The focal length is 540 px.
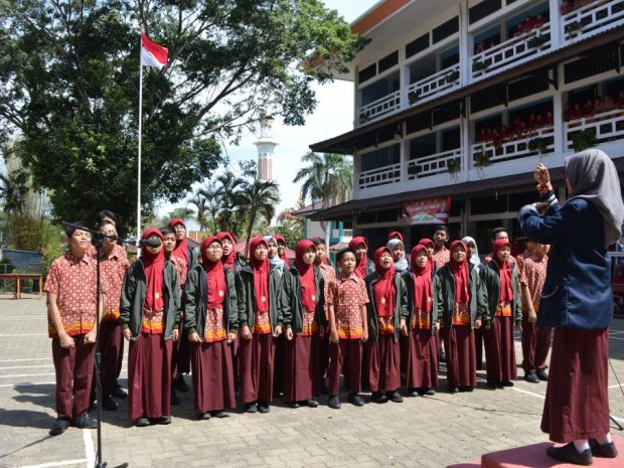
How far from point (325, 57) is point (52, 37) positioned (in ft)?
32.0

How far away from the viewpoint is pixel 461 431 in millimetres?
4998

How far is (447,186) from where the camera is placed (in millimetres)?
18448

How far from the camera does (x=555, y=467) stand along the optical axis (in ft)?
10.6

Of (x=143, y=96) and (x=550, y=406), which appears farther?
(x=143, y=96)

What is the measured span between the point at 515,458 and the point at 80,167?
675 inches

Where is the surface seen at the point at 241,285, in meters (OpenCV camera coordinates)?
(-0.76, 0.55, 5.88)

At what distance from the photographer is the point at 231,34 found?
19.9m

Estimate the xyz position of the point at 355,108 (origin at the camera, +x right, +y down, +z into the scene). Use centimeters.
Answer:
(213, -612, 2638)

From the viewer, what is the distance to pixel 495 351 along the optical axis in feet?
21.9

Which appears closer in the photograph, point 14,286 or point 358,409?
point 358,409

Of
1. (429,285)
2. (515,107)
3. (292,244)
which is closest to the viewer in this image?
(429,285)

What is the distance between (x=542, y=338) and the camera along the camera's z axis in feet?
22.2

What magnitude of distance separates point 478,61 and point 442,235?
12437mm

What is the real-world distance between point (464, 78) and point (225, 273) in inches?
631

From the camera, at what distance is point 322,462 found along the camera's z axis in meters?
4.24

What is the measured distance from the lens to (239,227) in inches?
1455

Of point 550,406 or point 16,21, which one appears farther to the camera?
point 16,21

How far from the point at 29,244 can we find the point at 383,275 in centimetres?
3169

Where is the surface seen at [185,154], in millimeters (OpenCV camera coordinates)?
(-4645, -2928, 20109)

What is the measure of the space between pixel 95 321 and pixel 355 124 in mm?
21994

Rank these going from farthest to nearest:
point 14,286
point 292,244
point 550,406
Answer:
point 292,244 → point 14,286 → point 550,406

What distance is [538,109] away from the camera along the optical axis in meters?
16.9
